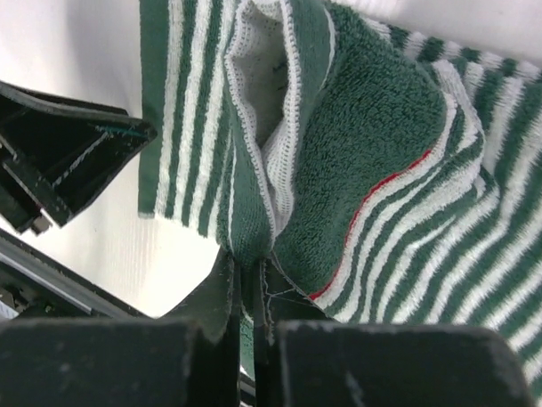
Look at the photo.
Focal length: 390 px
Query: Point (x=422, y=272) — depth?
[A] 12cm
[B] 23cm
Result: [B] 23cm
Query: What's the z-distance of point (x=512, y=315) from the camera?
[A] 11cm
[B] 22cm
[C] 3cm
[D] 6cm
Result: [B] 22cm
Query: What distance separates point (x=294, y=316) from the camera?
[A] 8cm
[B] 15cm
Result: [A] 8cm
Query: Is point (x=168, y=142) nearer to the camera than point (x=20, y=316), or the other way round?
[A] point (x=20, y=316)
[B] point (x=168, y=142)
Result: [B] point (x=168, y=142)
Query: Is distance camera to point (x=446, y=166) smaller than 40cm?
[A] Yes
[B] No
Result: [A] Yes
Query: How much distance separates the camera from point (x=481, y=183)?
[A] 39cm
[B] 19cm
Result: [B] 19cm
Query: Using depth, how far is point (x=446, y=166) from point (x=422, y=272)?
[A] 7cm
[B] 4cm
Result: [A] 7cm
